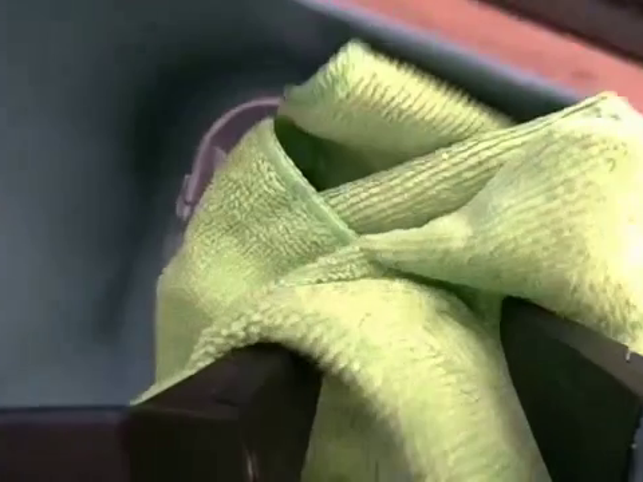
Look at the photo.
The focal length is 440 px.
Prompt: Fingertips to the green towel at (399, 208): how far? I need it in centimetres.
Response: 2.9 cm

